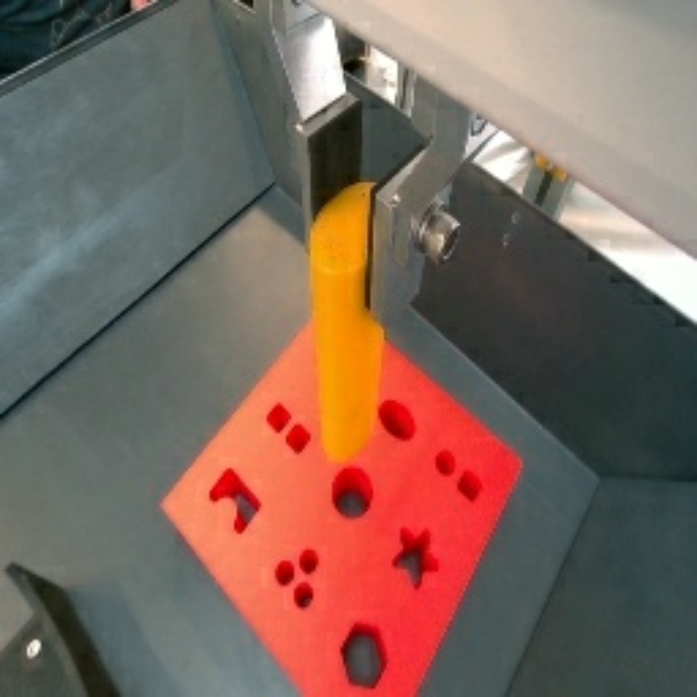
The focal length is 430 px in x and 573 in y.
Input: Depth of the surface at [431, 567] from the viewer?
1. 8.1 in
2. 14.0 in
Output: 2
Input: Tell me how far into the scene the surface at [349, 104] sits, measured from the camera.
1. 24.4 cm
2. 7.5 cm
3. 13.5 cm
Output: 3
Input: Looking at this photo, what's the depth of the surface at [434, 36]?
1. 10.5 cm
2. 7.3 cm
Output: 2
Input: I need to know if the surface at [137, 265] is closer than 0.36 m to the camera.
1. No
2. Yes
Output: 1
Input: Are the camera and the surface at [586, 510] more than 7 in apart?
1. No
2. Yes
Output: 2
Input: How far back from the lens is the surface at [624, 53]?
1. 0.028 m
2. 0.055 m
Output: 2
